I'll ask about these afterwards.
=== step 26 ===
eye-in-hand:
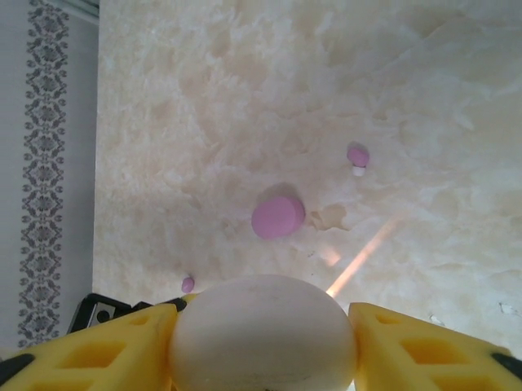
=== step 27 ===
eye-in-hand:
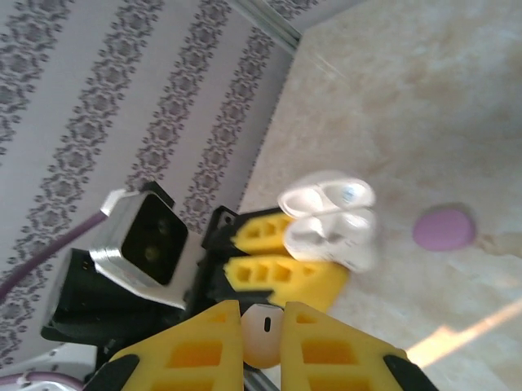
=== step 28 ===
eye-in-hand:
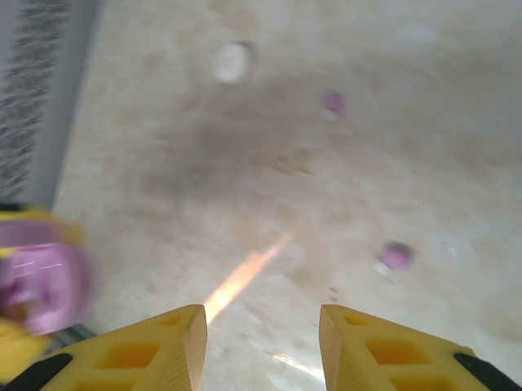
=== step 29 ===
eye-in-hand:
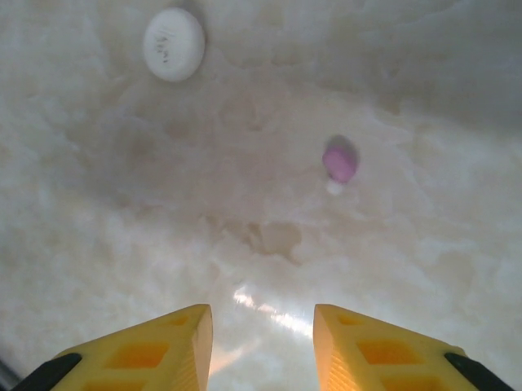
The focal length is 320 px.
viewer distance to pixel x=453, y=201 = 170 millimeters
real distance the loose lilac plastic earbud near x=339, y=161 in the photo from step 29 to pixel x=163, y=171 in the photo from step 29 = 146 millimeters
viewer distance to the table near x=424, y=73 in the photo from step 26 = 277 millimeters
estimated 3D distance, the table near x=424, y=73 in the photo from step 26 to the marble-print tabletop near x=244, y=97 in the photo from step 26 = 206 millimeters
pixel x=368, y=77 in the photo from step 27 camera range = 544 millimeters
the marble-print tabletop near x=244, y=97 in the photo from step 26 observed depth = 403 millimeters
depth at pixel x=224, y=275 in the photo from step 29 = 240 millimeters
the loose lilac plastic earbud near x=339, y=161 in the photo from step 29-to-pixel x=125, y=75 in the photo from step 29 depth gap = 88 millimeters
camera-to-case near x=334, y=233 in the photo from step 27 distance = 149 millimeters
